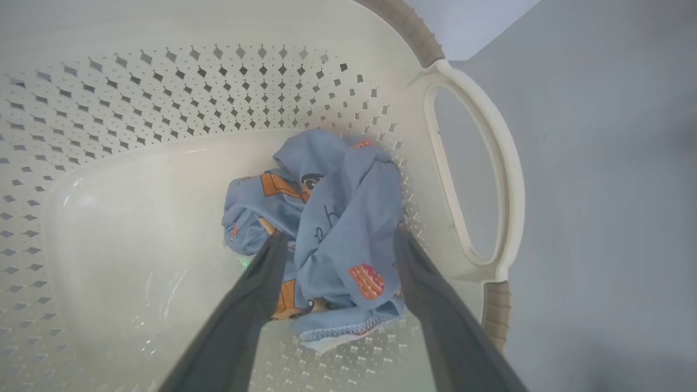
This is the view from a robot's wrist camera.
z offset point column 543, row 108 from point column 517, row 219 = 23.8cm.
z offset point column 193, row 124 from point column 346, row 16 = 7.3cm.
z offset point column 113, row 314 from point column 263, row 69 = 3.3cm.
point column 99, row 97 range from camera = 15.5cm.
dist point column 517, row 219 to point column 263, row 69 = 16.8cm.
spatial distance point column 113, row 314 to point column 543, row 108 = 52.2cm.
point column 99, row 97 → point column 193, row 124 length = 6.2cm.
